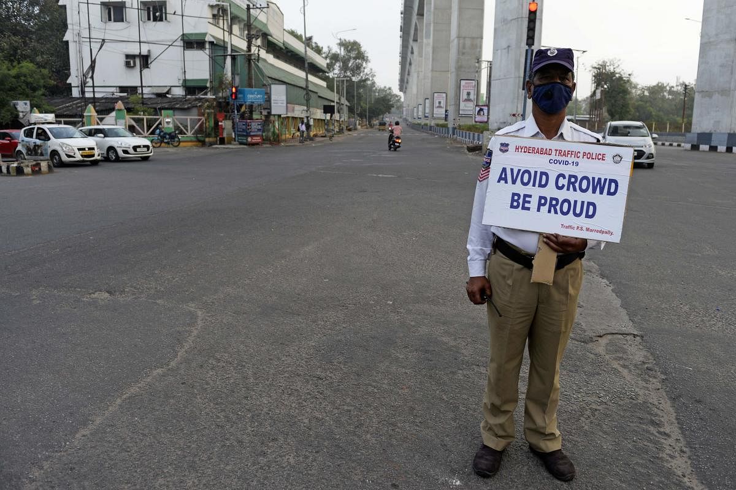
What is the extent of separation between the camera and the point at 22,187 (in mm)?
15930

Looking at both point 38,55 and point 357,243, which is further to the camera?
point 38,55

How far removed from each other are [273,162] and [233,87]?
16.7 m

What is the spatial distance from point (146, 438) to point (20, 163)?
19.8m

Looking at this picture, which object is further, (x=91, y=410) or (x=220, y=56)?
(x=220, y=56)

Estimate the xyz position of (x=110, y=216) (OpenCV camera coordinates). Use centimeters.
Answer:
(-462, -51, 1076)

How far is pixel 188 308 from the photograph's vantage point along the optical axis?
18.3 feet

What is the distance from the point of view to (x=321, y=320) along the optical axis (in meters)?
5.30

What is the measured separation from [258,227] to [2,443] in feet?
21.2

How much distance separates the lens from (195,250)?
793 centimetres

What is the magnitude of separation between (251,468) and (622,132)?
22.9 m

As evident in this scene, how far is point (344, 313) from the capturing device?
18.0 feet

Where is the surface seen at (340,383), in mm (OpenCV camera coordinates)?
(-183, 927, 4027)

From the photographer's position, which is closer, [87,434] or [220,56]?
[87,434]

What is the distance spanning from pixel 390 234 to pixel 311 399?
5.47m

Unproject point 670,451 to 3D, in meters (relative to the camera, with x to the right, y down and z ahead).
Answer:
(1.63, 1.11, 3.23)

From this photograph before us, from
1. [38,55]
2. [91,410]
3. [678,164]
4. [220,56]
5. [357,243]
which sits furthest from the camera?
[38,55]

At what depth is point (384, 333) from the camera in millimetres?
5000

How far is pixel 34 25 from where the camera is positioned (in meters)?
54.2

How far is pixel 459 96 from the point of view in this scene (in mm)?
52781

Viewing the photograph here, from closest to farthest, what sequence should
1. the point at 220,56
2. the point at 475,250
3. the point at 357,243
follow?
the point at 475,250, the point at 357,243, the point at 220,56

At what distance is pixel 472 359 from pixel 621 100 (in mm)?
82190

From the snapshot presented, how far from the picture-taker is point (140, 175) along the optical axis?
62.6ft
